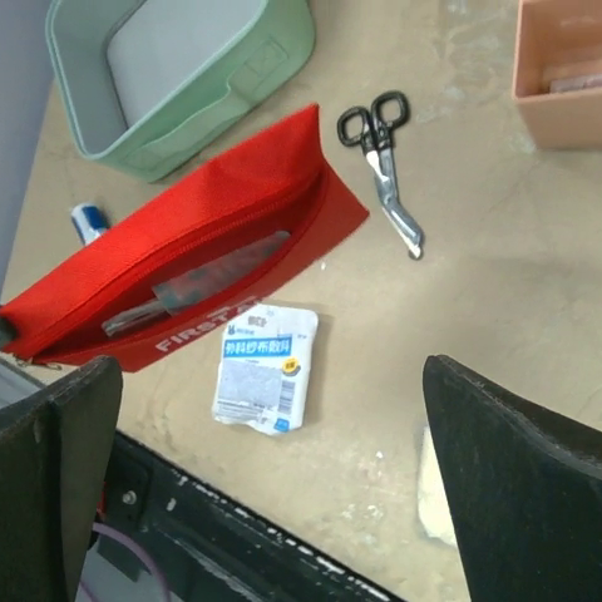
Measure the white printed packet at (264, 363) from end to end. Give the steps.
Physical span ≈ 10.9 cm
Endpoints: (255, 428), (273, 307)
Span in the image = √((273 − 255)² + (428 − 307)²) = 122 px
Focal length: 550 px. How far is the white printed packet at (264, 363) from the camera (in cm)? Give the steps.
Distance = focal length × physical span / span in the image = 550 × 10.9 / 122 = 49.1 cm
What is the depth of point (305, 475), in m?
0.471
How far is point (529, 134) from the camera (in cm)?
36.5
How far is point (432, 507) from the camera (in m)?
0.402
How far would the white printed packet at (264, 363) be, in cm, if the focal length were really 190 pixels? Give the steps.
Distance = focal length × physical span / span in the image = 190 × 10.9 / 122 = 17.0 cm
